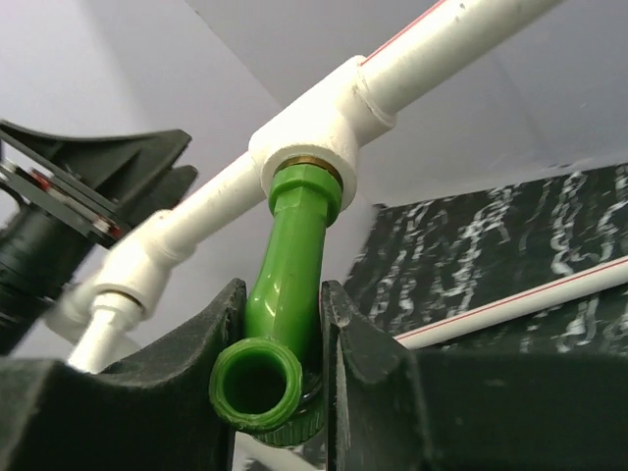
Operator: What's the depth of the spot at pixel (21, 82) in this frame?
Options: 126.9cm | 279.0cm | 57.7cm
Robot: 57.7cm
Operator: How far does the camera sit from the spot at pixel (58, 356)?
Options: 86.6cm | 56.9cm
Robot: 56.9cm
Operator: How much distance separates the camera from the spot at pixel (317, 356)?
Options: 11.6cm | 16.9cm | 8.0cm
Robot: 11.6cm
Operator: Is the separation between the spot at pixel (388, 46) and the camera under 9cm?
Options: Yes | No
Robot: No
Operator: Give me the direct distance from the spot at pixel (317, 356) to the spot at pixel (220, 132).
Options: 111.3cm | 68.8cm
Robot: 68.8cm
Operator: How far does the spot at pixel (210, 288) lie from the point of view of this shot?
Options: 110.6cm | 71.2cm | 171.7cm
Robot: 71.2cm
